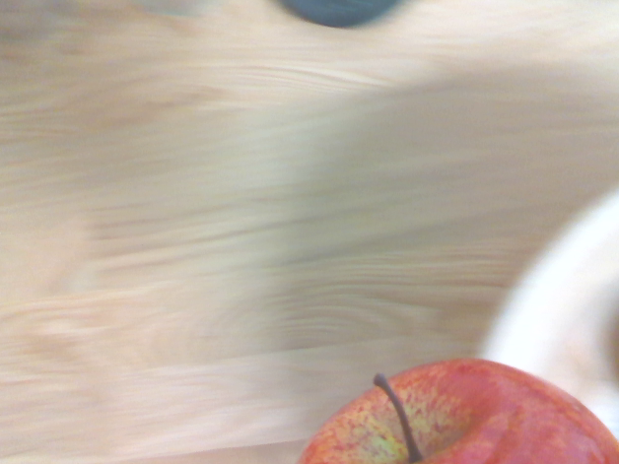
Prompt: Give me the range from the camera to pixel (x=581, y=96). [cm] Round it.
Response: 37 cm

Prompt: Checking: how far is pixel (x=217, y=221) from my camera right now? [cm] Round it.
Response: 37 cm

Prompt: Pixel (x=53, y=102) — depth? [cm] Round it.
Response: 38 cm

